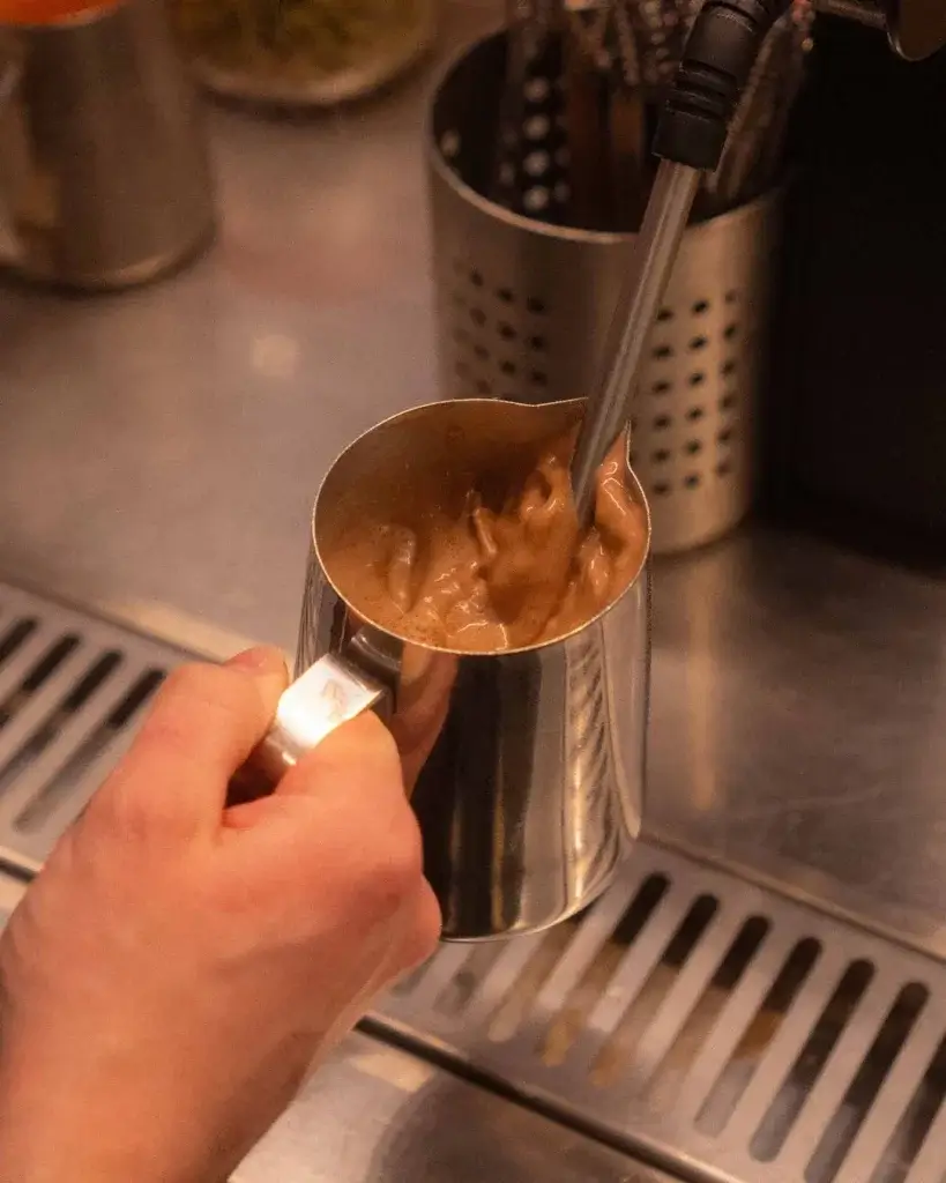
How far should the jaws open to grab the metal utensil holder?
Roughly 0.109 m.
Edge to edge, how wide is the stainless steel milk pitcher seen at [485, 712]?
Roughly 0.090 m.
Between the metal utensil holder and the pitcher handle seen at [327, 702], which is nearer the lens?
The pitcher handle.
